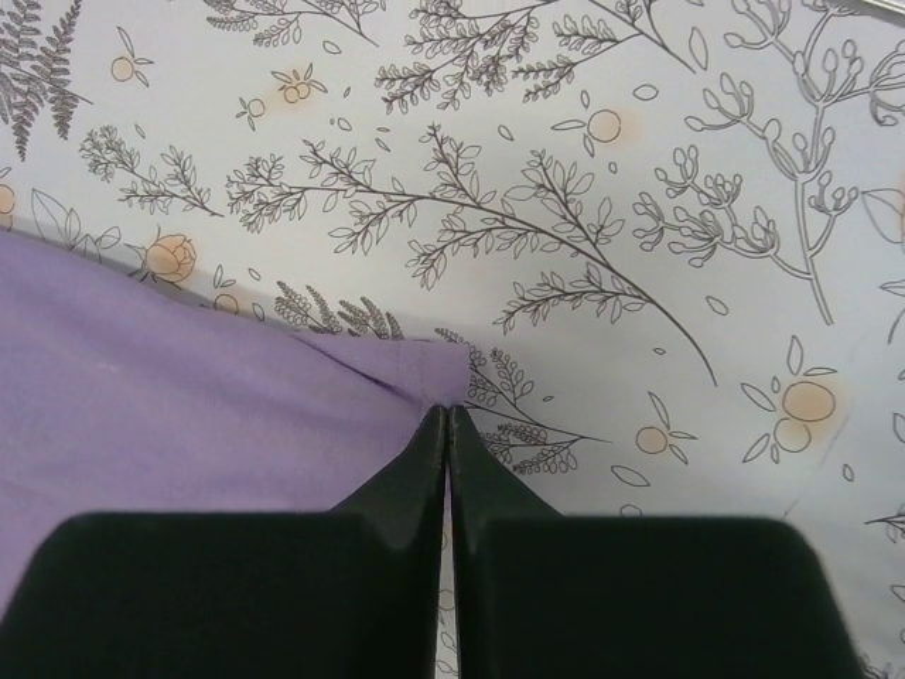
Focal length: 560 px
Along where the gripper points, the separation between its tips and the purple cloth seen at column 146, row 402 is 2 centimeters.
Taken left-right from the claw, the purple cloth is located 10 centimeters left.
